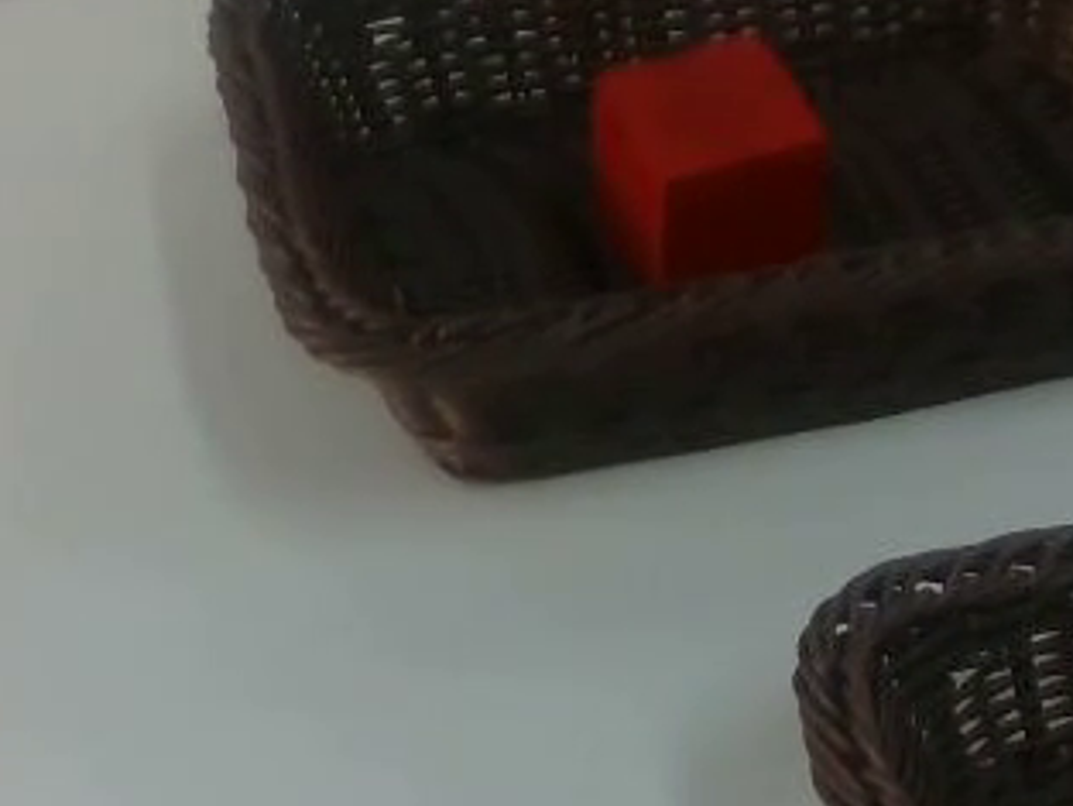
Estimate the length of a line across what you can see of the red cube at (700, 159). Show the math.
Physical size ≈ 6.5 cm
Endpoints: (597, 175), (824, 142)
Size in pixels = √((824 − 597)² + (175 − 142)²) = 229 px
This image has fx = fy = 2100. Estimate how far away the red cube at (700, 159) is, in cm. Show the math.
Distance from the camera = focal length × physical size ÷ size in pixels = 2100 × 6.5 ÷ 229 = 59.6 cm
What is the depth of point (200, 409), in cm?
59.1
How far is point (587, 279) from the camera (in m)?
0.598
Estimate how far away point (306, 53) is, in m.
0.612
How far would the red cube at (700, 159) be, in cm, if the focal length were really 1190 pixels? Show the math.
Distance from the camera = focal length × physical size ÷ size in pixels = 1190 × 6.5 ÷ 229 = 33.8 cm
